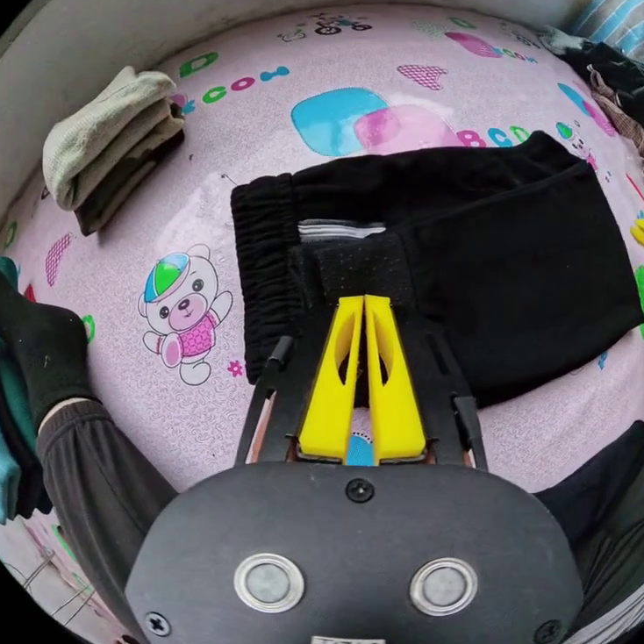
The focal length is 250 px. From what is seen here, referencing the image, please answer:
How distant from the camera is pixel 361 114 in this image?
317 millimetres

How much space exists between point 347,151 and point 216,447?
447 millimetres

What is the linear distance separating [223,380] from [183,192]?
0.289 metres

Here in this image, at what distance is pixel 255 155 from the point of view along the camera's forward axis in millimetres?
323

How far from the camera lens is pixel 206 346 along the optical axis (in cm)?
29.9

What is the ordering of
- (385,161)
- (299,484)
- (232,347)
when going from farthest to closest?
(232,347) → (385,161) → (299,484)

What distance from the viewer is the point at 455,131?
301mm

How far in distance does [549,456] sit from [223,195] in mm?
636

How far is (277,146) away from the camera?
1.054 ft

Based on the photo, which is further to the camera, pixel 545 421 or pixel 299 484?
pixel 545 421

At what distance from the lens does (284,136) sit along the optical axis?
1.058 ft

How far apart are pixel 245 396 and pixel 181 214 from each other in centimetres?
27.7

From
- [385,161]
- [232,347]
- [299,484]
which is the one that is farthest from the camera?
[232,347]

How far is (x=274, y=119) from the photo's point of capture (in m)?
0.328

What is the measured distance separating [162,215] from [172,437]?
12.79 inches

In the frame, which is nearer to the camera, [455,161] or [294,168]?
[455,161]

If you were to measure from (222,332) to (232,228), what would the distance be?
0.138 meters

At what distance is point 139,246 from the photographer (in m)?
0.326

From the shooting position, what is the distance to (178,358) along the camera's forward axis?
0.302 meters

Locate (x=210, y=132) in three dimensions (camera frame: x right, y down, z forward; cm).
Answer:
(-21.0, -32.4, 33.7)

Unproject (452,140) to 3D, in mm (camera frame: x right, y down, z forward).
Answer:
(207, -298, 300)

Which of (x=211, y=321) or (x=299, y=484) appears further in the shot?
(x=211, y=321)

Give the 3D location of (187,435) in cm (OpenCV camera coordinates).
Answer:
(-18.3, 15.2, 29.2)
